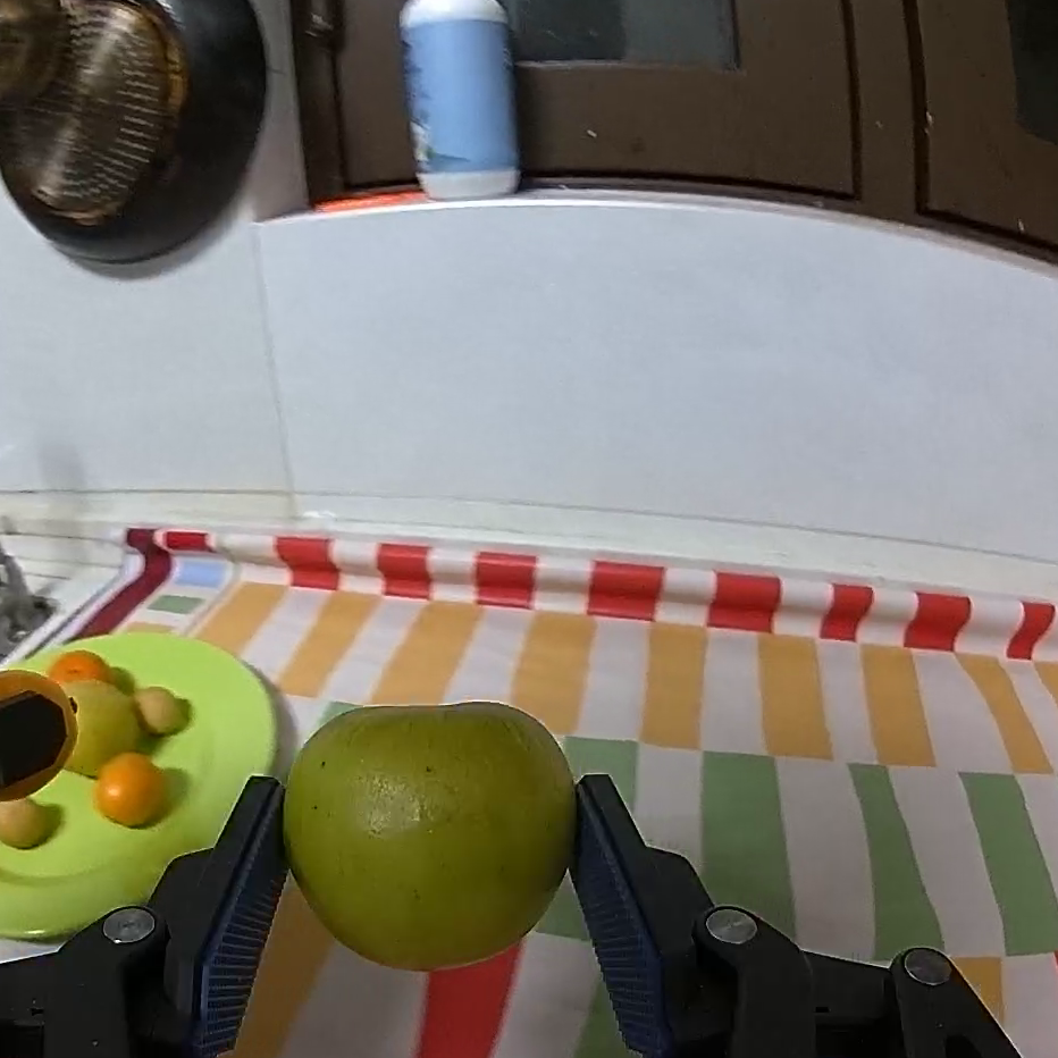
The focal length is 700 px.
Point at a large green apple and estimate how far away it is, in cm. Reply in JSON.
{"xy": [427, 823], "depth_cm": 9.6}
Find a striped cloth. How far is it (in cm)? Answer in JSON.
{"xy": [887, 772], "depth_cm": 29.2}
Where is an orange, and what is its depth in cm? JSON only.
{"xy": [131, 787], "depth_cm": 29.2}
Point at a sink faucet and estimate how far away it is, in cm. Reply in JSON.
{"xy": [10, 603], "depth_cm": 48.0}
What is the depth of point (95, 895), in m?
0.254
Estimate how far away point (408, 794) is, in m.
0.098
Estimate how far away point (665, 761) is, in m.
0.322
